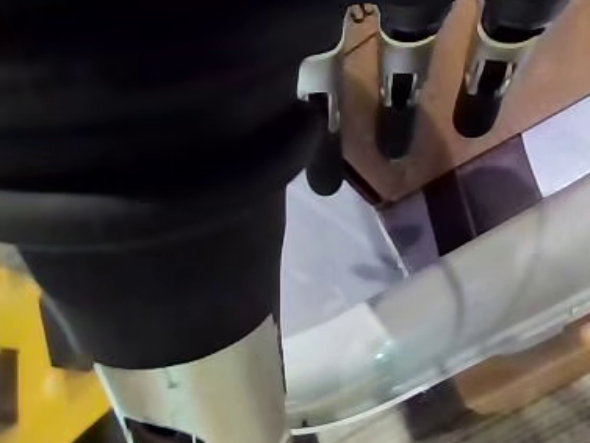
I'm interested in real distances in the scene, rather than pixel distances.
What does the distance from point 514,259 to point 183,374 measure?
0.094 metres

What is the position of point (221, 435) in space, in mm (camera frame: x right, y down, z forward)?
(-11, 31, 68)

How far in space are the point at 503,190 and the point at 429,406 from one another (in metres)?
0.500

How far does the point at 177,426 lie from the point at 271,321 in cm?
1.9

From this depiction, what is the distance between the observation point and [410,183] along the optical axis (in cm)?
18.8

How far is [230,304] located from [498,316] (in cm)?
9.2

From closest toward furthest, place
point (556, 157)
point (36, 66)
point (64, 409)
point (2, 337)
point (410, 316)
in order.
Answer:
1. point (36, 66)
2. point (410, 316)
3. point (556, 157)
4. point (64, 409)
5. point (2, 337)

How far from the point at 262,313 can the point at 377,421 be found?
0.625 meters

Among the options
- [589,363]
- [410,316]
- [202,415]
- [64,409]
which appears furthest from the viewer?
[64,409]

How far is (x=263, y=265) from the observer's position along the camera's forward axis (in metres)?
0.063

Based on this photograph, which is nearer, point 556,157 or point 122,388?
point 122,388

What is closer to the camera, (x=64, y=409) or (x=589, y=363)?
(x=589, y=363)

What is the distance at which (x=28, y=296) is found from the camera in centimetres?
72.0

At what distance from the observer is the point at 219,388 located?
6.5 cm

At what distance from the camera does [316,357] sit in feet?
0.499

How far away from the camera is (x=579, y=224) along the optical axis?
11.6 cm

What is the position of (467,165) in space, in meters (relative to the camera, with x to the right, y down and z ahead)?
(0.067, -0.022, 0.181)

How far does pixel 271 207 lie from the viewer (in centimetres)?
6.0

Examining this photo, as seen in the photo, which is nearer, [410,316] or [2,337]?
[410,316]

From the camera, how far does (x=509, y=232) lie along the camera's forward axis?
4.87 inches

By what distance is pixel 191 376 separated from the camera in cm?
6.3

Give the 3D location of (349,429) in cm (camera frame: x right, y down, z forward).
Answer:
(7.6, 28.8, 63.8)

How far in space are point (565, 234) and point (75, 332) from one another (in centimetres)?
11.3
